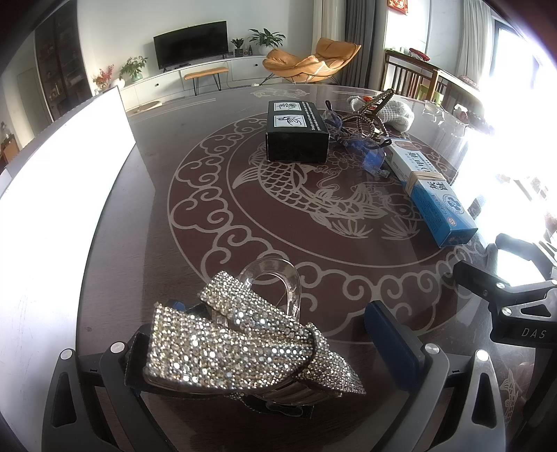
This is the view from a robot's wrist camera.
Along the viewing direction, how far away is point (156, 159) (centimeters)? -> Somewhere near 21 cm.
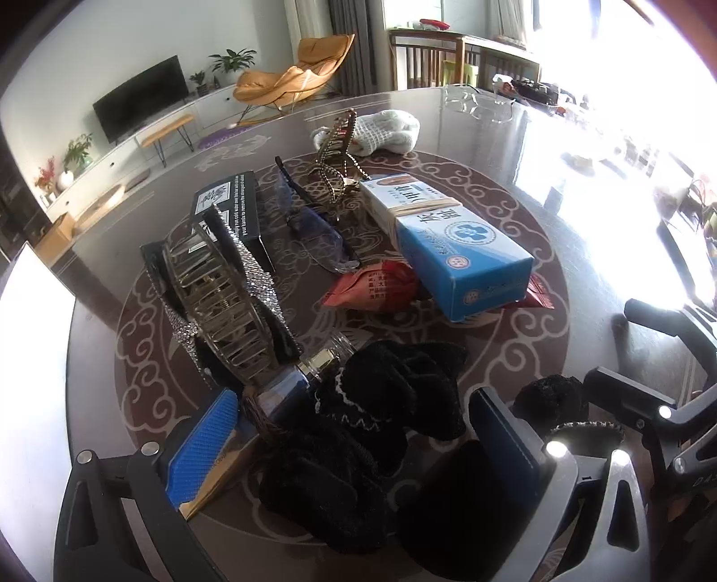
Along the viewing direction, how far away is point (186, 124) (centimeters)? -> Somewhere near 168 cm.
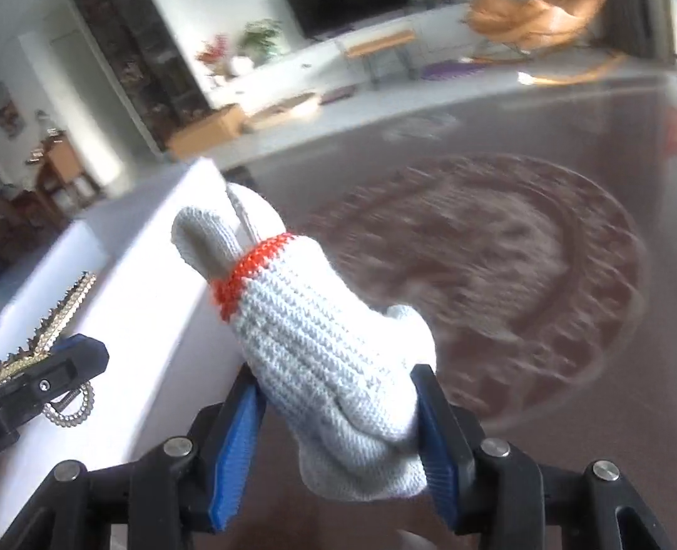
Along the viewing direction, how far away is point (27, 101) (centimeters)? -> Somewhere near 308 cm.
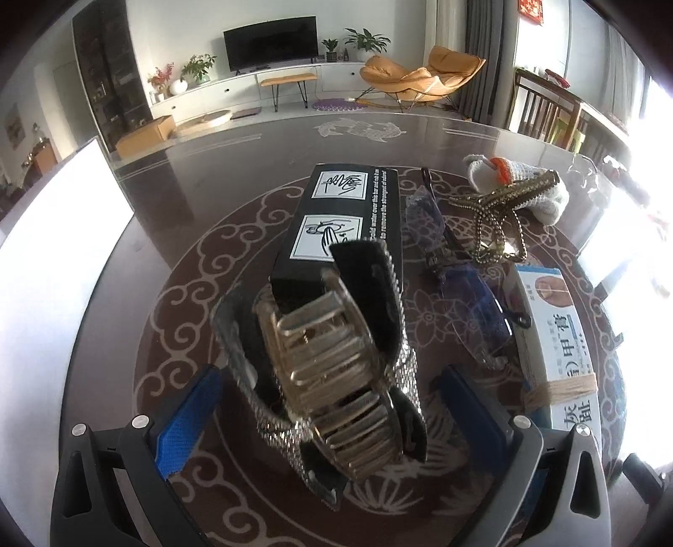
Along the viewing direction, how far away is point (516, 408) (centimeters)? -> Somewhere near 10 cm.
